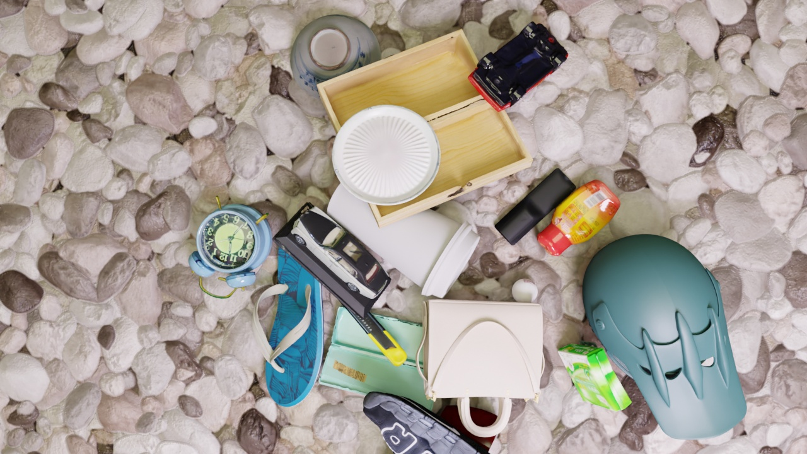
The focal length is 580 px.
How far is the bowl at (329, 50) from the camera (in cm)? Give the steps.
Opposite edges: (293, 77), (373, 32)
True size parallel to the image plane ≈ 14.9 cm
Apparent size = √((373 − 293)² + (77 − 32)²) = 92 px
Distance from the camera = focal length × true size / apparent size = 580 × 14.9 / 92 = 93.9 cm
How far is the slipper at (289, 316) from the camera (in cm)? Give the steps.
Opposite edges: (294, 258), (284, 407)
True size parallel to the image plane ≈ 23.7 cm
Apparent size = √((294 − 284)² + (407 − 258)²) = 149 px
Distance from the camera = focal length × true size / apparent size = 580 × 23.7 / 149 = 92.3 cm
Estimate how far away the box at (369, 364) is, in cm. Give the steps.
Opposite edges: (318, 377), (432, 402)
True size parallel to the image plane ≈ 18.8 cm
Apparent size = √((432 − 318)² + (402 − 377)²) = 117 px
Distance from the camera = focal length × true size / apparent size = 580 × 18.8 / 117 = 93.2 cm
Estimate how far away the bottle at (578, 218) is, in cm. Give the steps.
Opposite edges: (544, 249), (610, 189)
True size parallel to the image plane ≈ 14.0 cm
Apparent size = √((610 − 544)² + (249 − 189)²) = 89 px
Distance from the camera = focal length × true size / apparent size = 580 × 14.0 / 89 = 91.2 cm
